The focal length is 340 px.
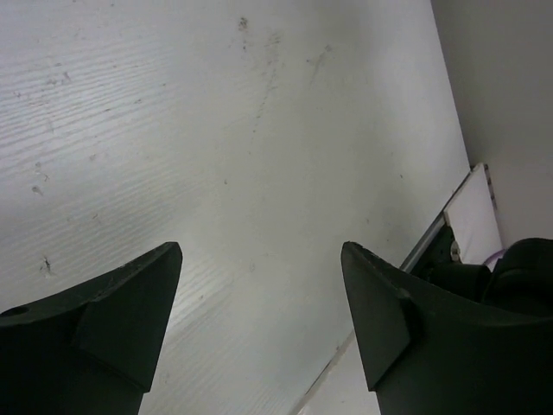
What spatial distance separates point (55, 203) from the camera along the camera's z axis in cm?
15.6

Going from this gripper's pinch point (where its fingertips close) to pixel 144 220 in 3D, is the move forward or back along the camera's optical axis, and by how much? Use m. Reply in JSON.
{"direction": "forward", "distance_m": 0.034}

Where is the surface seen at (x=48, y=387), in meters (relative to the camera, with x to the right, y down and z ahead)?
(-0.043, 0.034, 0.065)

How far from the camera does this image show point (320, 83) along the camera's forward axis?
294 mm

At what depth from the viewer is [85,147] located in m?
0.166

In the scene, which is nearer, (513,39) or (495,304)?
(495,304)

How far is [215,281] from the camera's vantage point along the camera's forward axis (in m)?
0.212

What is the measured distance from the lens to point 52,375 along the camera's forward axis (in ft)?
0.212

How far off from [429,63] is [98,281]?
50.3cm

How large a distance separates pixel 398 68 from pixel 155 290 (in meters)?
0.391

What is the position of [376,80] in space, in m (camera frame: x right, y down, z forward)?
(0.114, -0.140, 0.358)

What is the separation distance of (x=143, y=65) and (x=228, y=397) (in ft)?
0.681

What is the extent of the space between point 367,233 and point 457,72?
0.377 meters

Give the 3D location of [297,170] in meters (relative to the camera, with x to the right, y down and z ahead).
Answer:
(0.022, -0.033, 0.268)

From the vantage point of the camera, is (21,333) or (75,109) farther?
(75,109)

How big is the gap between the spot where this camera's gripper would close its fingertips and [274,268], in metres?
0.100

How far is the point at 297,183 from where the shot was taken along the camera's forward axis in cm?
26.8

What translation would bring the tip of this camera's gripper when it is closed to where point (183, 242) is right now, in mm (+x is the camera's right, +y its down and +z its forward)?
(-46, 1, 49)

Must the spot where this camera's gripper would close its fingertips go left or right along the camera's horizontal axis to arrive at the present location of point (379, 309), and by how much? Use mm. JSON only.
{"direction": "right", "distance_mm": 37}

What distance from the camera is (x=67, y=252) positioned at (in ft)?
0.519

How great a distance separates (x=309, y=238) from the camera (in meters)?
0.274

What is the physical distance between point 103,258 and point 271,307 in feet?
0.399

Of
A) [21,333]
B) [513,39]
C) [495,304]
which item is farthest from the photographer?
[513,39]

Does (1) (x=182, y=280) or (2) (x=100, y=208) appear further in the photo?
(1) (x=182, y=280)

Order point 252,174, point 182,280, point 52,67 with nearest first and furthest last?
1. point 52,67
2. point 182,280
3. point 252,174

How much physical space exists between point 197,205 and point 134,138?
0.052 metres

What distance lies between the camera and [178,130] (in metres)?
0.200
